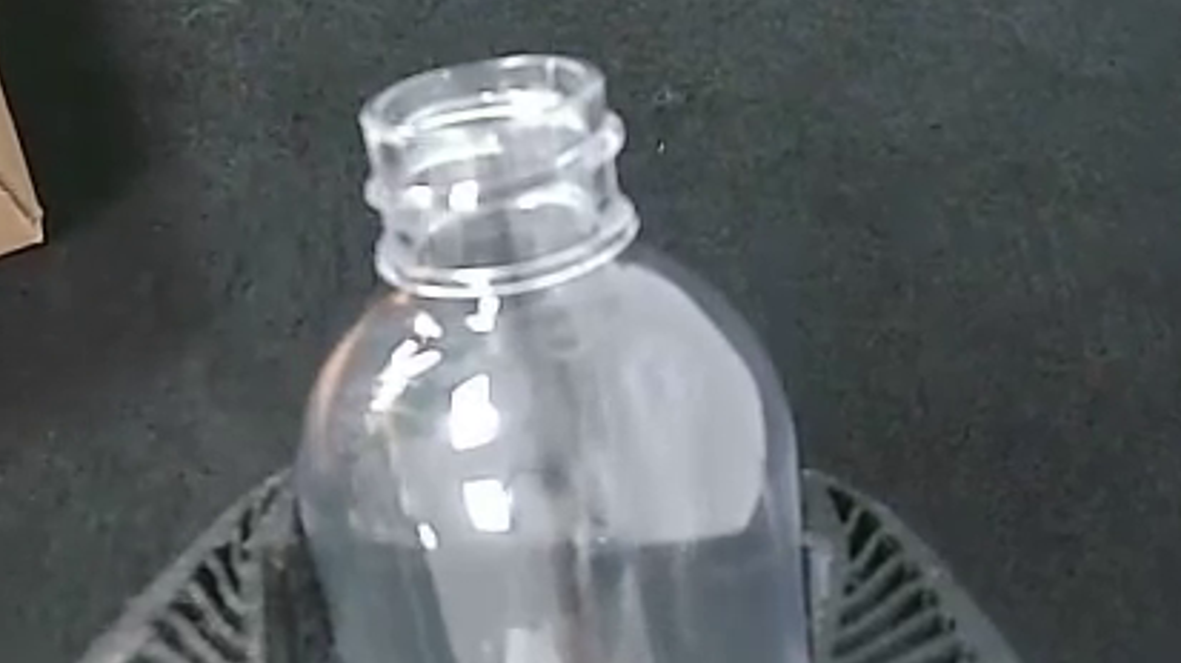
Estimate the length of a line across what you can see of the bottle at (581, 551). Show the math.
Actual size ≈ 4.7 cm
Endpoints: (318, 567), (797, 538)
Size in pixels = √((797 − 318)² + (567 − 538)²) = 480 px
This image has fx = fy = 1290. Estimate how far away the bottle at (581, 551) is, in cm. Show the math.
Depth = focal length × actual size ÷ size in pixels = 1290 × 4.7 ÷ 480 = 12.6 cm
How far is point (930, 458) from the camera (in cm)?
23.9
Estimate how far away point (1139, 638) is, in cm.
23.0
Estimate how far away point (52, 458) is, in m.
0.239
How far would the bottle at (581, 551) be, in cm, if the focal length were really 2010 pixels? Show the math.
Depth = focal length × actual size ÷ size in pixels = 2010 × 4.7 ÷ 480 = 19.7 cm
